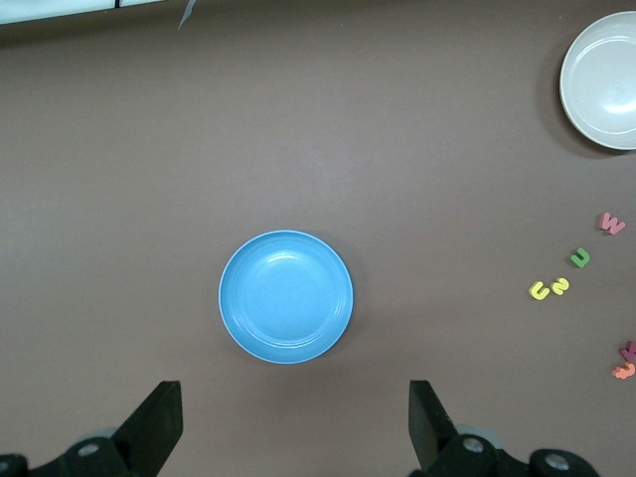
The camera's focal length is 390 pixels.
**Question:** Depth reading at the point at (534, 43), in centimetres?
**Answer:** 57 centimeters.

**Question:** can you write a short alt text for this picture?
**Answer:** a robot gripper's view of a blue plate, a white dish and some small colourful letters on a plain greyish-brown surface.

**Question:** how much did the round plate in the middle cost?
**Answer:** i can't tell the price of the plate from a photo.

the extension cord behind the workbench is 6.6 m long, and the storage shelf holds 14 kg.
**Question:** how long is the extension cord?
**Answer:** the extension cord is 6.6 m long.

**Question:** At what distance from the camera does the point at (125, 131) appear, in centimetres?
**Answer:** 59 centimeters.

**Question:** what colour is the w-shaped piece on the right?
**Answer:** pink

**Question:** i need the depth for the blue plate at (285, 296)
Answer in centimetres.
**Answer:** 58 centimeters.

